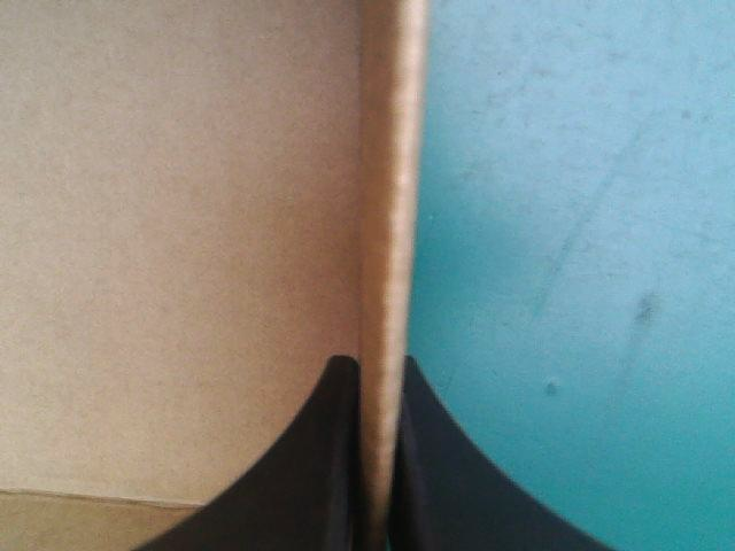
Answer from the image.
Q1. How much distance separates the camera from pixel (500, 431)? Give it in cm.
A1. 18.8 cm.

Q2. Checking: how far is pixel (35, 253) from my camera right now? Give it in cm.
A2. 17.8 cm.

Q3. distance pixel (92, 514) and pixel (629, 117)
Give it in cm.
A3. 21.2 cm.

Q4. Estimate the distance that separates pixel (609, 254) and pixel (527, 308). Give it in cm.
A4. 2.9 cm.

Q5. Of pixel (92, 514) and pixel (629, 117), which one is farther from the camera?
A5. Pixel (92, 514).

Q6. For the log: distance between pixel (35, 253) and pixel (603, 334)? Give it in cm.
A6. 17.9 cm.

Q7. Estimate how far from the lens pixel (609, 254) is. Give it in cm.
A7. 17.3 cm.

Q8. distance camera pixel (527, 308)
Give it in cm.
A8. 17.8 cm.

